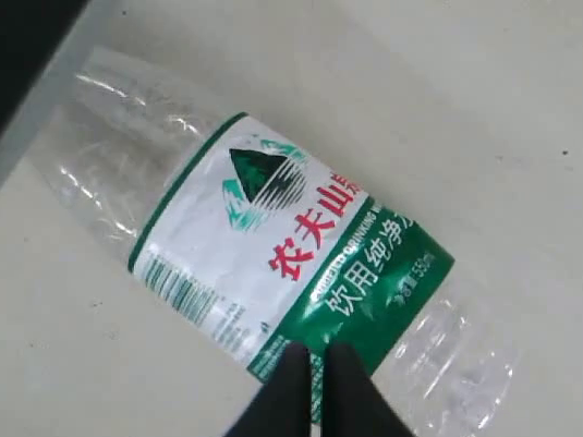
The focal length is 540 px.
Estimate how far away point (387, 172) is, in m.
0.214
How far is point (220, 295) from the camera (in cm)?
17.5
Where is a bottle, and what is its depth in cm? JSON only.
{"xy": [260, 242], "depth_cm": 17.3}
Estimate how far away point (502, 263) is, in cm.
21.0
